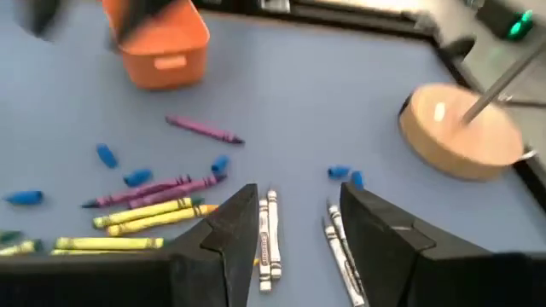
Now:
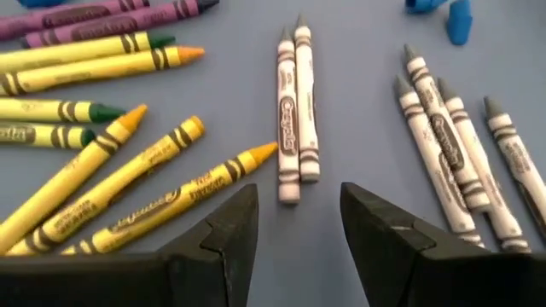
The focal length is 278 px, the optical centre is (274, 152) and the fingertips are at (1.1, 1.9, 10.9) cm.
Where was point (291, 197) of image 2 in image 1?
[266, 288]
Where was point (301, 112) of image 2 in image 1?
[271, 239]
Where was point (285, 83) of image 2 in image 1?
[262, 224]
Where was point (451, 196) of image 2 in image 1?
[351, 285]
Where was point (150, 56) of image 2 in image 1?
[192, 210]
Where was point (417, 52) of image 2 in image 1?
[333, 202]
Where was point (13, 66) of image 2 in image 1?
[123, 219]
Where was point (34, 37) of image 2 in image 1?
[133, 202]
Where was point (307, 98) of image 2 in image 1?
[274, 232]
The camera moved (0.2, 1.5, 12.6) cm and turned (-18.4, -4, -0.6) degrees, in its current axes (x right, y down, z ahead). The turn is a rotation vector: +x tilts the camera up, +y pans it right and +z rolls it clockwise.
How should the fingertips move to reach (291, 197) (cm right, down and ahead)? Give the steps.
Match in image 1: (266, 288)
Lens distortion: small
With the camera's turn undone = (266, 288) rotated by (18.4, 4, 0.6) degrees = (285, 189)
Shift in y = 189 - 197 = -8 px, too small to triangulate
Depth by eye ≈ 11.2 cm
Right of the camera = (x - centre x) * depth / focal length = (291 - 274) * 11.2 / 278 = 0.7 cm
Down from the camera = (y - centre y) * depth / focal length = (197 - 152) * 11.2 / 278 = 1.8 cm
From the fingertips = (right, down, depth) - fingertips = (0.7, 1.8, 11.2) - (1.1, 1.9, 10.9) = (-0.4, -0.1, 0.3) cm
Between the fingers? yes
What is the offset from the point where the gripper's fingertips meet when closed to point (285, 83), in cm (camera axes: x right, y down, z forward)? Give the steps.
Match in image 1: (262, 224)
Lens distortion: small
With the camera's turn undone = (262, 224) rotated by (18.4, 4, 0.6) degrees = (281, 133)
Shift in y = 133 - 83 = 50 px
Pixels from centre = 133 - 152 = -19 px
Depth = (focal length * move down - pixels from centre * move ahead) / shift = (278 * 1.5 - (-19) * 12.6) / 50 = (417 - (-239.4)) / 50 = 656.4 / 50 = 13.1 cm
Right of the camera = (x - centre x) * depth / focal length = (285 - 274) * 13.1 / 278 = 0.5 cm
Down from the camera = (y - centre y) * depth / focal length = (83 - 152) * 13.1 / 278 = -3.3 cm
From the fingertips = (right, down, depth) - fingertips = (0.5, -3.3, 13.1) - (1.1, 1.9, 10.9) = (-0.6, -5.2, 2.2) cm
Between the fingers? no
